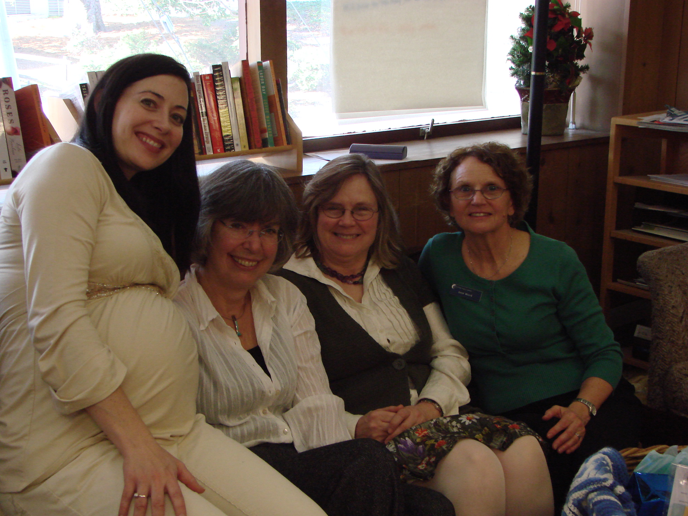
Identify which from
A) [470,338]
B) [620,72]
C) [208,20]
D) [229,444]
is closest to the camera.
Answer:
[229,444]

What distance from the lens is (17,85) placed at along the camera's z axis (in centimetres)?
206

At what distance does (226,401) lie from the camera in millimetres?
1445

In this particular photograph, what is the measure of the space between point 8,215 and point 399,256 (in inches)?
41.9

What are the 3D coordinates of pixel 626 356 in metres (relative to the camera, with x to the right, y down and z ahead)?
(1.27, 0.44, 2.83)

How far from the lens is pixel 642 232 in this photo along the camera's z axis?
2.69 metres

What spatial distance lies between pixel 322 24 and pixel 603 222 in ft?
5.31

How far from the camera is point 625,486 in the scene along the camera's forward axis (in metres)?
1.41

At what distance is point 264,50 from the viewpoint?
2.41 m

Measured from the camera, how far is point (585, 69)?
115 inches

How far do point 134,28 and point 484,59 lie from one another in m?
1.67

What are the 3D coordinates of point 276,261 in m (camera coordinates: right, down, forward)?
(-0.18, 0.01, 1.69)

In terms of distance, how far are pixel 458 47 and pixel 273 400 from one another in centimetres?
212

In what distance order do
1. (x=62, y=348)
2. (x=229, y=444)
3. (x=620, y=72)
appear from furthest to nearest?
(x=620, y=72) > (x=229, y=444) > (x=62, y=348)

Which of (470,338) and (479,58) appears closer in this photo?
(470,338)

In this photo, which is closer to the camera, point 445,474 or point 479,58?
point 445,474

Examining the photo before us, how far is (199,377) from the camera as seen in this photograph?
142cm

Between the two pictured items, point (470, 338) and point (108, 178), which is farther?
point (470, 338)

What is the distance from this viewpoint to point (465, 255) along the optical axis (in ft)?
6.38

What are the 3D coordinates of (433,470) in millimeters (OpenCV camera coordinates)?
(214, 509, 1505)

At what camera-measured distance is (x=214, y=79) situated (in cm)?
202

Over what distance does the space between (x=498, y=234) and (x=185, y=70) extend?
3.29ft

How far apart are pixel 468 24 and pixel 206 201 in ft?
6.53
